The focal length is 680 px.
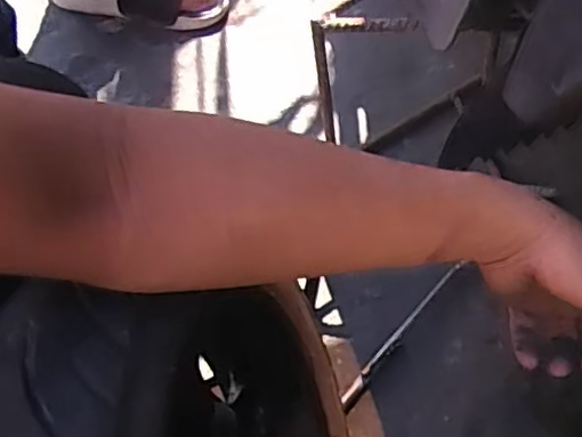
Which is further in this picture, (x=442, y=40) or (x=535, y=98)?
(x=442, y=40)

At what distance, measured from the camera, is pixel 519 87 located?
41.0cm

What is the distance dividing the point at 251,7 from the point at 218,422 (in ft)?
2.160

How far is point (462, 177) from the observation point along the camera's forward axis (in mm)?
364

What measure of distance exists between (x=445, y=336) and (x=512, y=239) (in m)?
0.342

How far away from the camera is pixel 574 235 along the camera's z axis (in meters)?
0.365

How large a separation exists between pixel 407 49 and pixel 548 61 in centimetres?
49.7

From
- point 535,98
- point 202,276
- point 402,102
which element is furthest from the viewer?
point 402,102

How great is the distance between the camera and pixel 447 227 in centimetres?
36.4

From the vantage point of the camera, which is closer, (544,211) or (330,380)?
(544,211)

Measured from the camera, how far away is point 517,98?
0.418m

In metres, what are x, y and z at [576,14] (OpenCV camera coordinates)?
(0.150, -0.107, 0.348)

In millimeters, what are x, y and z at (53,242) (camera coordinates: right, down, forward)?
(-93, 9, 274)

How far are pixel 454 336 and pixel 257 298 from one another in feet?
0.885

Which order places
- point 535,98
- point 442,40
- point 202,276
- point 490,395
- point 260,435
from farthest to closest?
point 490,395 → point 260,435 → point 442,40 → point 535,98 → point 202,276

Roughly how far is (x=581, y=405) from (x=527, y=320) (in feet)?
0.839

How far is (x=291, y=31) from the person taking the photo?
37.27 inches

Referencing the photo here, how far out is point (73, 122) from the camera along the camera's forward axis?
280mm

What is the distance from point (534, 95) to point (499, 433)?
14.20 inches

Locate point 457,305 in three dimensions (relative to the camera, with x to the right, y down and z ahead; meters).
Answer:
(0.173, 0.090, 0.701)

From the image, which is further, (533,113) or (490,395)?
(490,395)

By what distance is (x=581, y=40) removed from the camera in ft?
1.149

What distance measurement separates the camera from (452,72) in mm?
870
